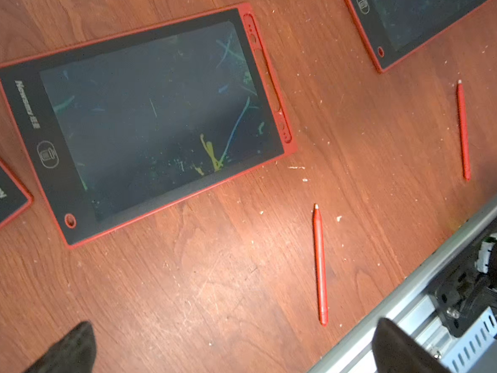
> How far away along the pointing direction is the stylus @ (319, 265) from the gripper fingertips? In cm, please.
15.6 cm.
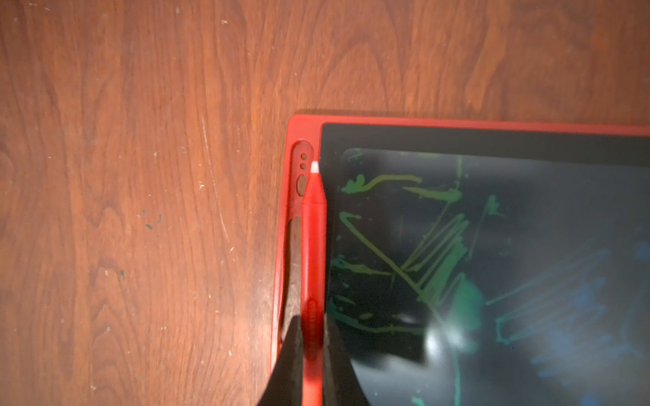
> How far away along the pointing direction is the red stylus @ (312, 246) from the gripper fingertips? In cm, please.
0.6 cm.
